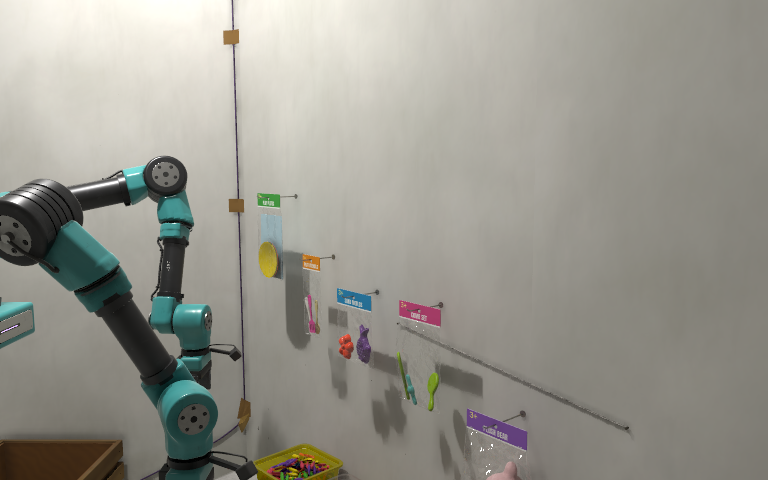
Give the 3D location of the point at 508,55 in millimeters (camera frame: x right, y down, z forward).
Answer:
(243, -361, 1259)

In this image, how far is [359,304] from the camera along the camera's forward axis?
1.568 m

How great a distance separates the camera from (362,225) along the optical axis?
1660 millimetres

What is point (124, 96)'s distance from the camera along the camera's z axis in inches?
83.34

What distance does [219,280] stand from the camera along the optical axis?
7.222 ft

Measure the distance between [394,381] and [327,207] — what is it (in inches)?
19.96

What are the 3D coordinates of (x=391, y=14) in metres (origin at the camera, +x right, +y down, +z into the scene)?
(0.018, -0.529, 1.512)

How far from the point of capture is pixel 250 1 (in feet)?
6.601

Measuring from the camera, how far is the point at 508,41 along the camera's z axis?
1257mm

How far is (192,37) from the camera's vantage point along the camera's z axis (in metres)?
2.106

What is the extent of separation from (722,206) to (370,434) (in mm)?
1074

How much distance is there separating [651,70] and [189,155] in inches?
60.93

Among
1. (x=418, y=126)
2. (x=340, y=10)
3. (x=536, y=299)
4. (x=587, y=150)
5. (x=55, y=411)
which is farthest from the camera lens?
(x=55, y=411)

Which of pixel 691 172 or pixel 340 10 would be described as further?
pixel 340 10

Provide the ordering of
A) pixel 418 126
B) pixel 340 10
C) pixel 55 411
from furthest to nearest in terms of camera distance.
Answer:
pixel 55 411
pixel 340 10
pixel 418 126

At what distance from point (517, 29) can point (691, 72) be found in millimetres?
359

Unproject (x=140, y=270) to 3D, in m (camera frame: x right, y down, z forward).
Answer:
(-0.826, 0.103, 2.185)

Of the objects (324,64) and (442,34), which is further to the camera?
(324,64)

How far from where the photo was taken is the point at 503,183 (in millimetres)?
1294

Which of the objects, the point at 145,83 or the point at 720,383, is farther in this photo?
the point at 145,83

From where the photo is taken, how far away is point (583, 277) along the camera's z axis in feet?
3.833

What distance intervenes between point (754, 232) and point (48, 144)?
205.0cm

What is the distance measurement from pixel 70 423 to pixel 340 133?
143.9 cm
